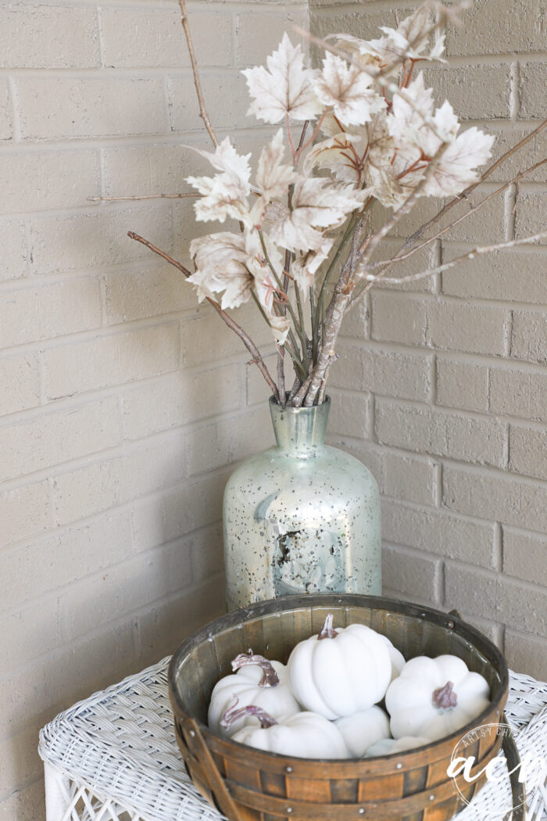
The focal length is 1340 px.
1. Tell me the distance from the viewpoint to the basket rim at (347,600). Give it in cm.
approximately 149cm
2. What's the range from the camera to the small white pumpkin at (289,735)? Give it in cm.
approximately 130cm
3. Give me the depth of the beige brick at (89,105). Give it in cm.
approximately 156cm
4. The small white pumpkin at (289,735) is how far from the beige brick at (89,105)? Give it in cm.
approximately 75cm
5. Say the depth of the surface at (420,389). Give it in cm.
approximately 179cm
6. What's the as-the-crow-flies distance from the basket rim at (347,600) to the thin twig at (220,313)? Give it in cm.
approximately 36cm
